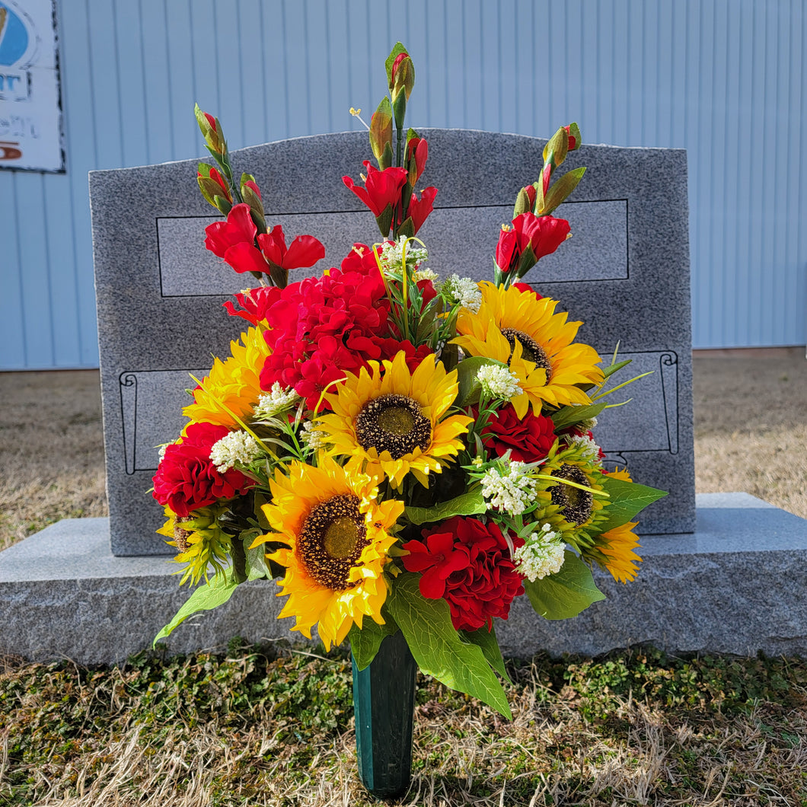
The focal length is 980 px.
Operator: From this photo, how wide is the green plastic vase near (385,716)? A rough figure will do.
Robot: About 6 cm
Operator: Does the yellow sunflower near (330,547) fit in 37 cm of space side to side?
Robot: Yes
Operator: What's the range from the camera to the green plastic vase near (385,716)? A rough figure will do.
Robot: About 115 cm
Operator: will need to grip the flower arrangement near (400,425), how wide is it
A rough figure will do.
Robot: About 56 cm
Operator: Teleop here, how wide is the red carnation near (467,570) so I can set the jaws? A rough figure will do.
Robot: About 11 cm
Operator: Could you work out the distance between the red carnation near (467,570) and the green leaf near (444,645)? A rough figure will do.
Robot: About 8 cm
